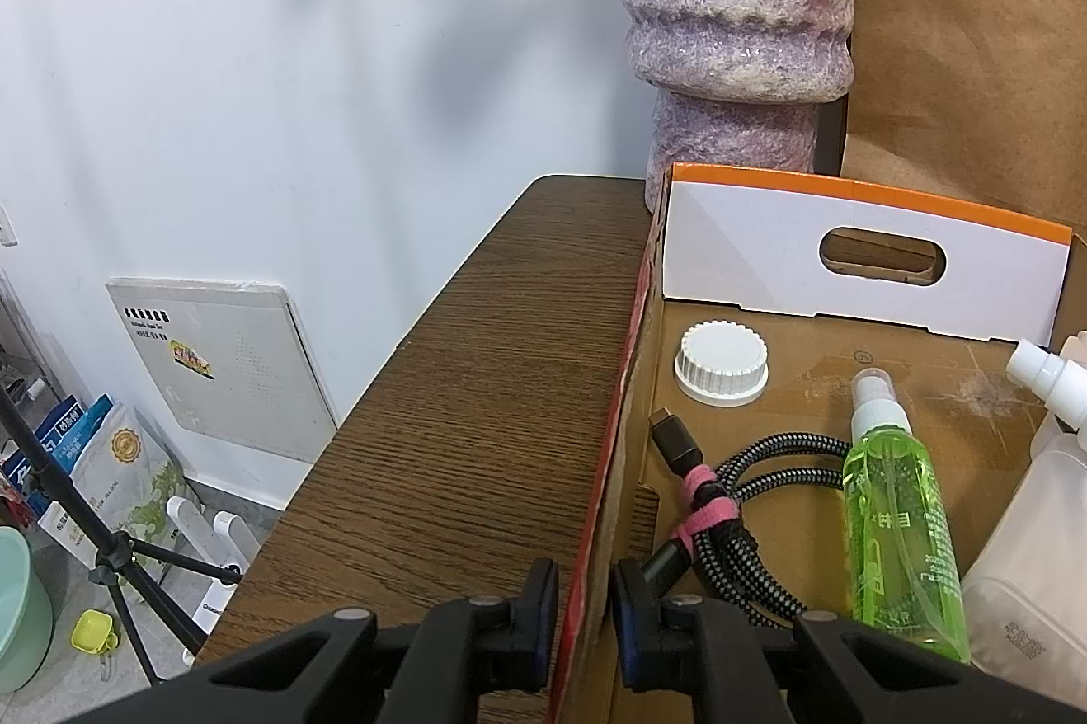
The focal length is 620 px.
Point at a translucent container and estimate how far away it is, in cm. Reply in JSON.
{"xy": [1060, 580], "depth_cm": 13.1}
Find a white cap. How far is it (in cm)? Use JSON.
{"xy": [720, 364], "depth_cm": 24.5}
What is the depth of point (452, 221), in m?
0.527
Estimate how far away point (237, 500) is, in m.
1.038
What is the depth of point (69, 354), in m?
0.920
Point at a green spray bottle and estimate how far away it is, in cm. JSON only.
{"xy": [902, 530], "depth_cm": 16.4}
